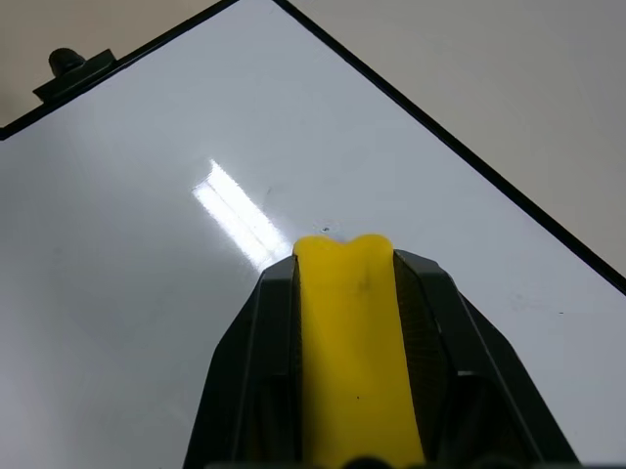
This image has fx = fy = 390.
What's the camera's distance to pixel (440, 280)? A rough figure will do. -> Maybe 8cm.
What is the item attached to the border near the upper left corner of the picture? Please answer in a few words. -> A small black fitting with a knob
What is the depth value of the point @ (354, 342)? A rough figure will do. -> I'd estimate 9cm.
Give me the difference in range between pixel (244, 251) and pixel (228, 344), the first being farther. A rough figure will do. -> Close to 5cm.
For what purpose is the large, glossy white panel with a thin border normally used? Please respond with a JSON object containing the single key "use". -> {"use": "writing and drawing with dry-erase markers"}
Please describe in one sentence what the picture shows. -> The picture shows a black gripper with a yellow piece between its jaws, positioned in front of a glossy whiteboard with a black frame that reflects a bright light.
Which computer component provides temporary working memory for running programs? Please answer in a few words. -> Random-access memory (RAM)
